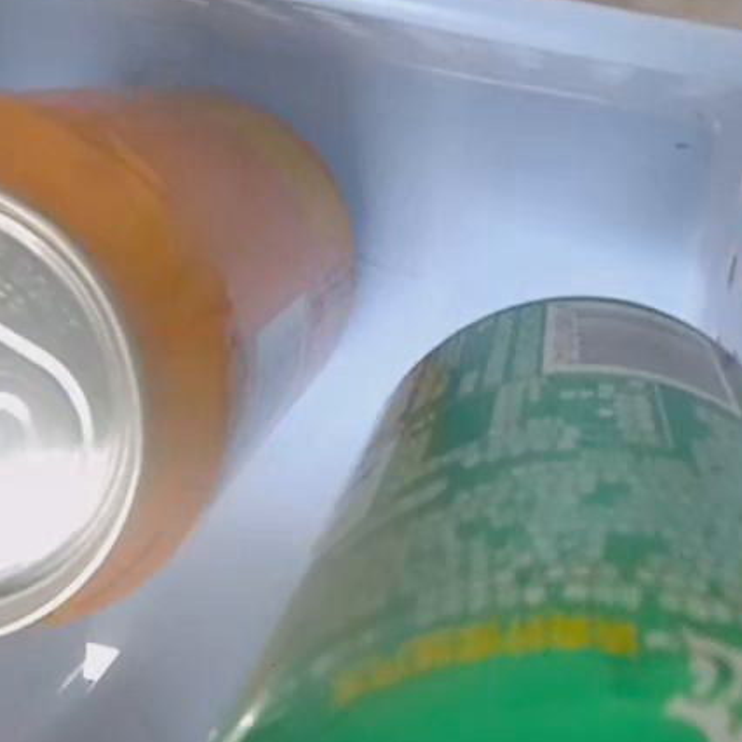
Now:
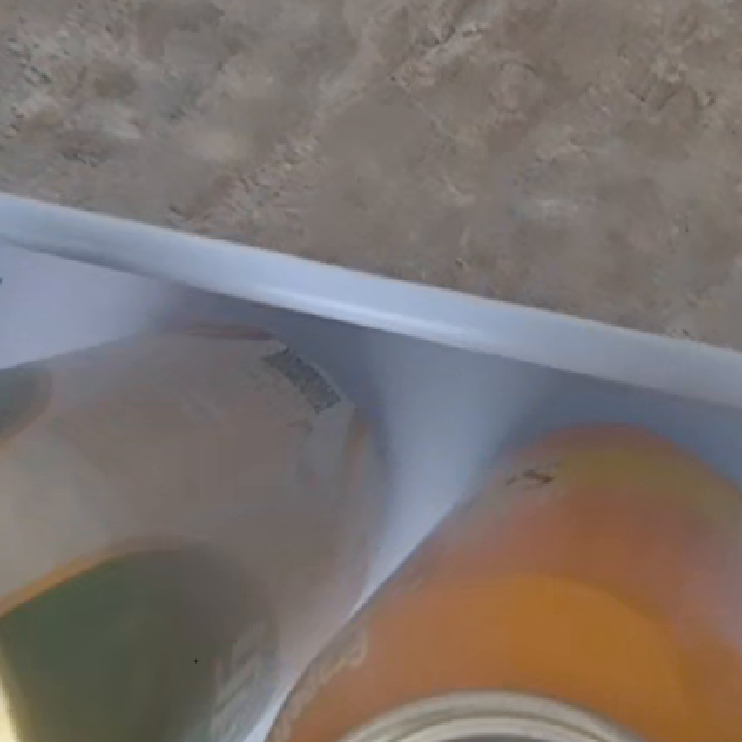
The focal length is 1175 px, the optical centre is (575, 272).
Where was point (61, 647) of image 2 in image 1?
out of view
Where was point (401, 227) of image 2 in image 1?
out of view
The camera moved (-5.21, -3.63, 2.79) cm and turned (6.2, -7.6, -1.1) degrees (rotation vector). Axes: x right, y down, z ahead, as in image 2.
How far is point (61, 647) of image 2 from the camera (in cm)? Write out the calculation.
Match in image 1: out of view, so can't triangulate
Estimated depth ≈ 12.8 cm
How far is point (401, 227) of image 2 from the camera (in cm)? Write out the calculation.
Match in image 1: out of view, so can't triangulate
Estimated depth ≈ 23.3 cm
